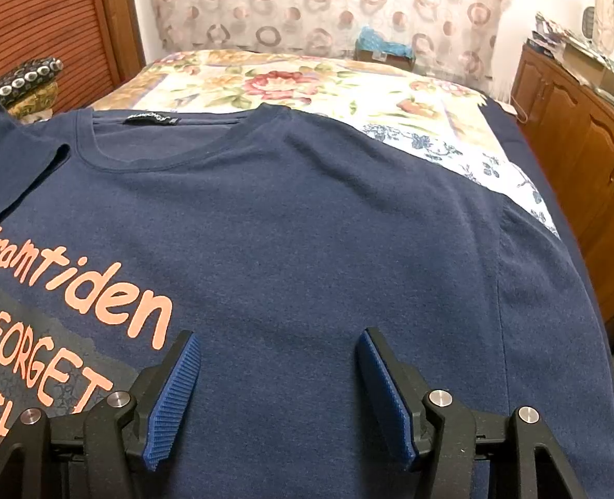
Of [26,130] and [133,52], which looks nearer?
[26,130]

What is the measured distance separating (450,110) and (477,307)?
3.291ft

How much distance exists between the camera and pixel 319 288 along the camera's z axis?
139 mm

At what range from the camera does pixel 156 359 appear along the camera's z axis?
113 mm

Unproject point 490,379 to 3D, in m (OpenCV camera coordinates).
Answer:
(0.078, 0.053, 0.111)

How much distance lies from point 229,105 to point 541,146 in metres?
1.551

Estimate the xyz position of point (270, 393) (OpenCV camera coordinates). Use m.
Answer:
(-0.012, 0.052, 0.108)

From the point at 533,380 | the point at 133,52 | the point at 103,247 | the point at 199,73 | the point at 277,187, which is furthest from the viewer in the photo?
the point at 133,52

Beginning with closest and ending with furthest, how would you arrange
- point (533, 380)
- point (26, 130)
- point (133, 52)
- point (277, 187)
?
point (533, 380) < point (277, 187) < point (26, 130) < point (133, 52)

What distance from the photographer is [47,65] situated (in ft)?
0.811

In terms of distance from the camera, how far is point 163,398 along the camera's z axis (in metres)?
0.074

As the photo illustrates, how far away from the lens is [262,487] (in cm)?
8.5

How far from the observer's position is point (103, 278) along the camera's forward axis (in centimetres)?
13.6

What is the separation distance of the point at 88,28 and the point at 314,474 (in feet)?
4.438

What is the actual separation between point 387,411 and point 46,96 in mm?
459

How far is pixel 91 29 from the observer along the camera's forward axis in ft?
2.513

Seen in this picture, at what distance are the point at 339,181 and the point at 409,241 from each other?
0.056 meters

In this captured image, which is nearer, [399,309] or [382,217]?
[399,309]

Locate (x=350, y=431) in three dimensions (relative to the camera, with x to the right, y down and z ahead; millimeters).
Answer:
(16, 64, 100)

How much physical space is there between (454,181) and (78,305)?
0.227 metres

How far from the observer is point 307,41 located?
163.2cm

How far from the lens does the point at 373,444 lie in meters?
0.097

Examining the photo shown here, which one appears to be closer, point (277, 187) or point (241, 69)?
point (277, 187)
